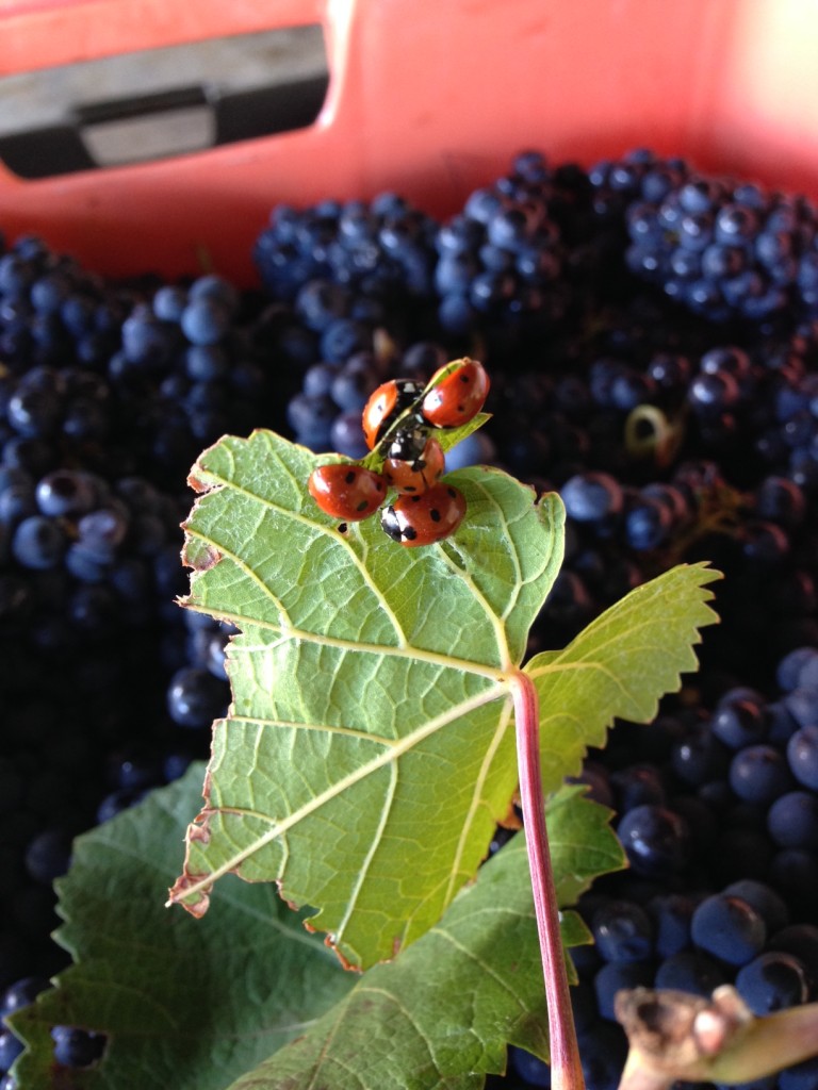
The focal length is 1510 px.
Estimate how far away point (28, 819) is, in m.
0.186
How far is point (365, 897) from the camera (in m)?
0.142
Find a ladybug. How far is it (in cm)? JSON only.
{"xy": [424, 515], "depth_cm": 12.5}
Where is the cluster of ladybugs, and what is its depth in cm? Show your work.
Pixel: (406, 457)
Opposite edges: (360, 519), (464, 359)
Span in the image = sqrt((464 - 360)**2 + (519 - 359)**2) = 191 px
Real span ~ 1.6 cm
Depth = focal length * real span / span in the image = 1510 * 1.6 / 191 = 12.6 cm
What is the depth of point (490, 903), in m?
0.145
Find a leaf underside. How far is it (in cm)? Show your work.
Pixel: (393, 689)
Opposite edges: (170, 898), (562, 518)
Span in the image = sqrt((562 - 170)**2 + (898 - 518)**2) = 546 px
Real span ~ 4.8 cm
Depth = focal length * real span / span in the image = 1510 * 4.8 / 546 = 13.3 cm
